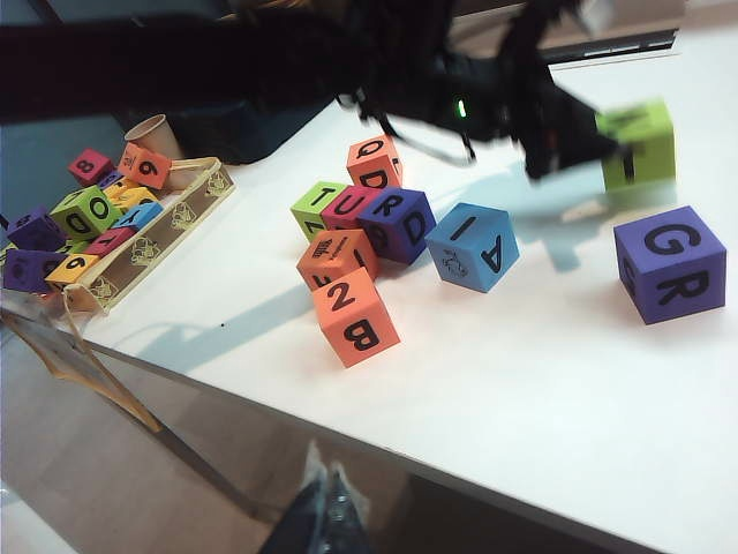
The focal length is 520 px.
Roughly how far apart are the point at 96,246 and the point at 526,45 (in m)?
0.58

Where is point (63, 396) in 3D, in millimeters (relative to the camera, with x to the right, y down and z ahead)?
(-1213, 472, 2051)

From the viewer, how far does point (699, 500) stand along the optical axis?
0.883ft

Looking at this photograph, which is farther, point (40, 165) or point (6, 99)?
point (40, 165)

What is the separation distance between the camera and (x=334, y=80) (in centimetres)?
33.8

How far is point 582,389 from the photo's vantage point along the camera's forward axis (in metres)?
0.34

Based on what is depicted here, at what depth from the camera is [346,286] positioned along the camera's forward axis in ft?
1.40

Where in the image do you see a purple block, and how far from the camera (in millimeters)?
(399, 223), 473 millimeters

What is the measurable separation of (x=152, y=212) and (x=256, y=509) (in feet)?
3.00

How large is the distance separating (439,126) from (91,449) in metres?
1.83

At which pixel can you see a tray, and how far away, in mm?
(163,225), 704 mm

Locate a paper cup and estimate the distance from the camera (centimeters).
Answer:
[151,133], 85.7 centimeters

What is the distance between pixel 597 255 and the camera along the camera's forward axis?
418mm

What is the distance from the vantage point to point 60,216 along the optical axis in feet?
2.31

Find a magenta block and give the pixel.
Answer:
(349,207)

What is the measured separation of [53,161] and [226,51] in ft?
9.62

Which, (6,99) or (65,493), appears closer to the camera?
(6,99)

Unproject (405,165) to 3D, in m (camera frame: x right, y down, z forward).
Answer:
(0.037, -0.135, 0.646)

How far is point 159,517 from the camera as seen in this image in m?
1.43

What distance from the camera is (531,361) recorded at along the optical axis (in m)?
0.37

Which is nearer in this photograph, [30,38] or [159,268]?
[30,38]

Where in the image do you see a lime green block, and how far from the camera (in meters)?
(317, 204), 0.549 meters
